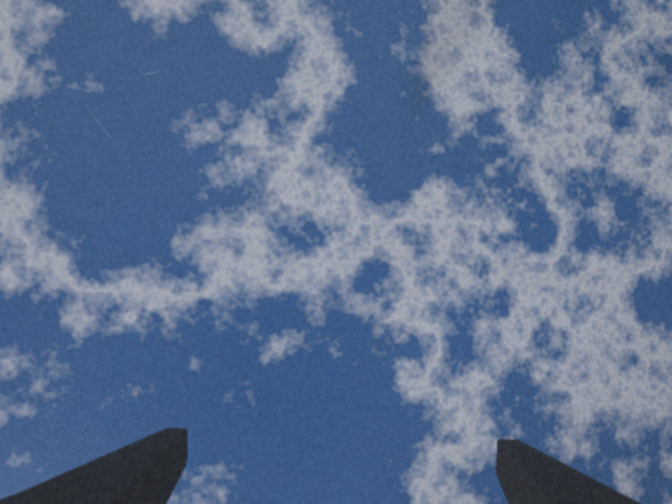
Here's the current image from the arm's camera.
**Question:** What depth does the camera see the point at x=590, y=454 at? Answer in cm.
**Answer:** around 24.5 centimeters

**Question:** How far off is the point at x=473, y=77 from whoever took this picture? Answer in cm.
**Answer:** around 24.0 centimeters

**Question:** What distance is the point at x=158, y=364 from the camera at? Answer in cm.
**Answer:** around 21.9 centimeters

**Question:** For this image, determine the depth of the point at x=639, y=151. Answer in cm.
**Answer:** around 25.1 centimeters

